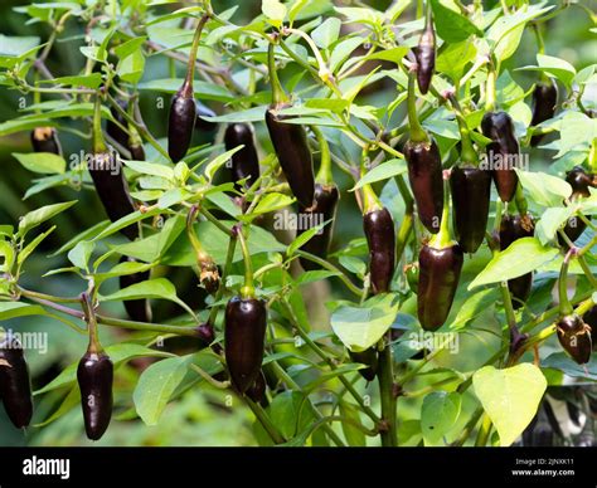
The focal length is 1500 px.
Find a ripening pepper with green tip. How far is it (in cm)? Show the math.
Pixel: (110, 179)
Edges: (96, 99), (130, 239)
Size in the image = sqrt((130 - 96)^2 + (239 - 99)^2) = 144 px
Real size ≈ 8.2 cm
Depth = focal length * real size / size in the image = 1500 * 8.2 / 144 = 85.4 cm
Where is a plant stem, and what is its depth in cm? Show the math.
Pixel: (330, 365)
Edges: (284, 302), (378, 421)
Size in the image = sqrt((378 - 284)^2 + (421 - 302)^2) = 152 px
Real size ≈ 8.4 cm
Depth = focal length * real size / size in the image = 1500 * 8.4 / 152 = 82.9 cm
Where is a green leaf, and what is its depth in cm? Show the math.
Pixel: (113, 355)
Edges: (34, 393), (168, 352)
Size in the image = sqrt((168 - 34)^2 + (393 - 352)^2) = 140 px
Real size ≈ 7.7 cm
Depth = focal length * real size / size in the image = 1500 * 7.7 / 140 = 82.5 cm
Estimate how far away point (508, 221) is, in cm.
80.6
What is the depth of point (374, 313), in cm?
78.2
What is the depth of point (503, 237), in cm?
80.5
